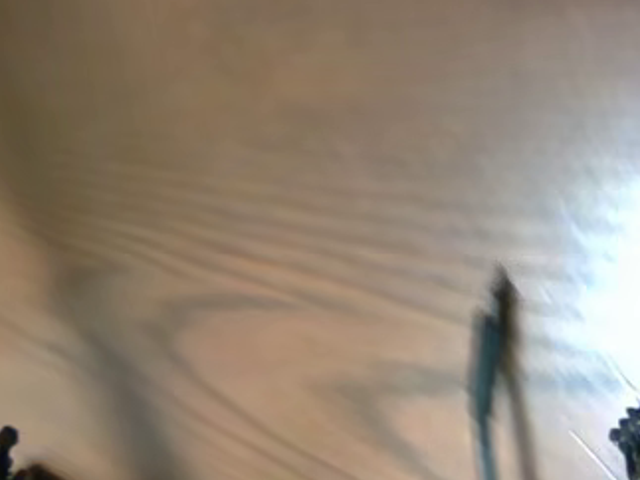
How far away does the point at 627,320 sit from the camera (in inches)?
6.21

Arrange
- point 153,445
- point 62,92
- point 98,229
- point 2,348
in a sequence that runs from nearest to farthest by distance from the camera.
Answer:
point 62,92, point 98,229, point 153,445, point 2,348

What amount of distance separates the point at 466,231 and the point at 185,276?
0.442 feet

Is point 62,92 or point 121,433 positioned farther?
point 121,433

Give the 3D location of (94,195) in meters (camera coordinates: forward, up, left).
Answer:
(0.290, 0.020, 0.104)

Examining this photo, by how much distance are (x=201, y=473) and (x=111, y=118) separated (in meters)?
0.185

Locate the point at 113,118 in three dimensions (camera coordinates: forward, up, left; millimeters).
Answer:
(257, 49, 84)

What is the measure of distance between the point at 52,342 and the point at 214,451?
0.141 metres

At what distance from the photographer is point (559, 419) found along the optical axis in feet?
0.592

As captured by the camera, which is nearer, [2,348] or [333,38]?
[333,38]

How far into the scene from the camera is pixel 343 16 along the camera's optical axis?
0.173m

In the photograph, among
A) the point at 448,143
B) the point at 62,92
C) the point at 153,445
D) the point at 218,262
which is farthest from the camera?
the point at 153,445

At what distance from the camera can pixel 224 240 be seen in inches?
9.54

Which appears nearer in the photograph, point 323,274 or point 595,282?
point 595,282

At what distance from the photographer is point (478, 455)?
20.5 centimetres

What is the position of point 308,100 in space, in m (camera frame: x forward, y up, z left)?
(0.192, 0.042, 0.004)

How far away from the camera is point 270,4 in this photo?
187 millimetres

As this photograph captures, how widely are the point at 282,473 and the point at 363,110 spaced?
17.1 centimetres

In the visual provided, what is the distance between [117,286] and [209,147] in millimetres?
114

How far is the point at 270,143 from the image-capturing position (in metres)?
0.208

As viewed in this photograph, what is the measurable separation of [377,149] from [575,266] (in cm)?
6.1

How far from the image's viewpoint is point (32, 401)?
0.452 m

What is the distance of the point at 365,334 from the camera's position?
21.5 centimetres
